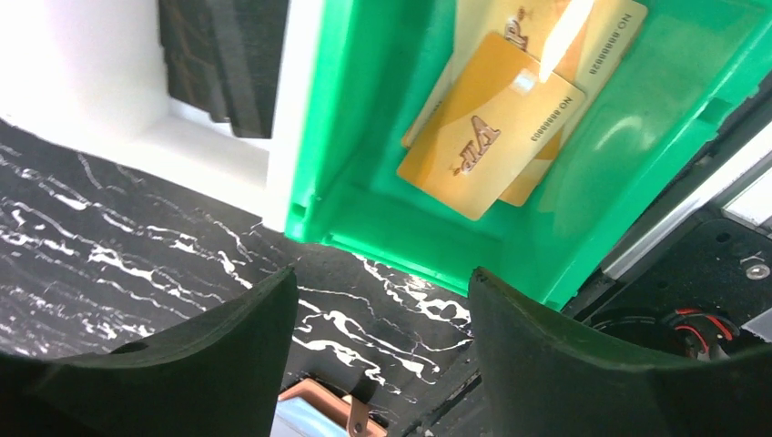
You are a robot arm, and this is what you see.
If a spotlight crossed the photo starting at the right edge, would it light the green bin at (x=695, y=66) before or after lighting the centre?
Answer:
before
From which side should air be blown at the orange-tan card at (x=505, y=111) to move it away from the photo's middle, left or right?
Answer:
left
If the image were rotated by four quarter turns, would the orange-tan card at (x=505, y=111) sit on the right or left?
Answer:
right
